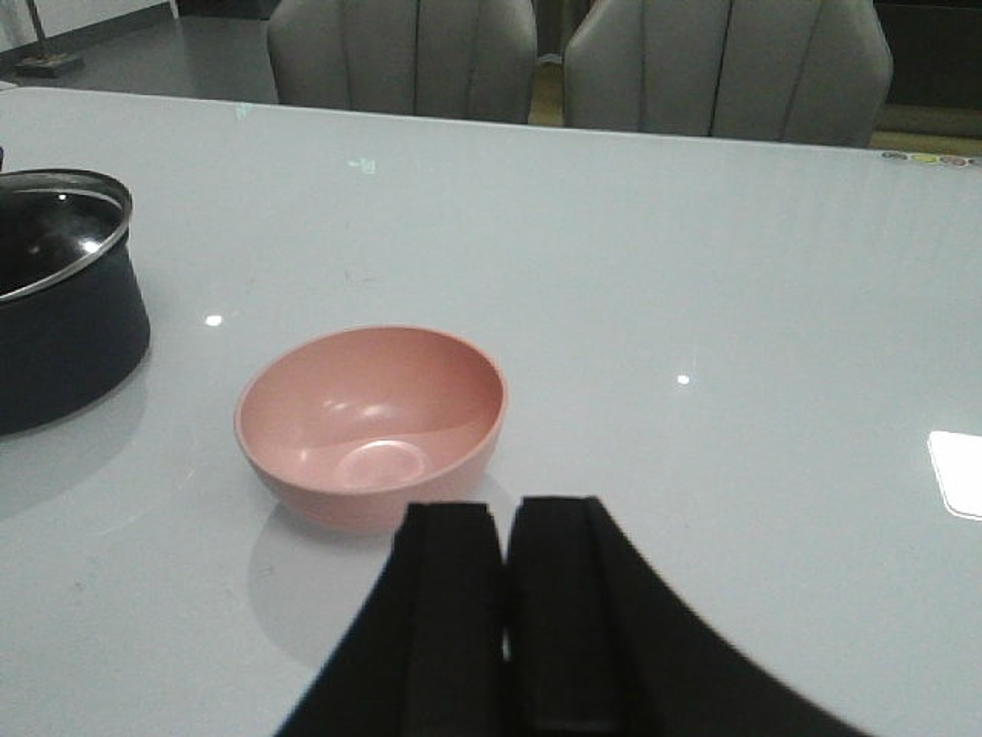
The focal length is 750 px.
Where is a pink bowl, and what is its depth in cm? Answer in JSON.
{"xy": [370, 421], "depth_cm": 43.6}
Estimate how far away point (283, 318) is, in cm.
55.7
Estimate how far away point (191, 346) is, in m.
0.526
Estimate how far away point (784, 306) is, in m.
0.573
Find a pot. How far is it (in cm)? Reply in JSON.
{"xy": [72, 315], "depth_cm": 42.9}
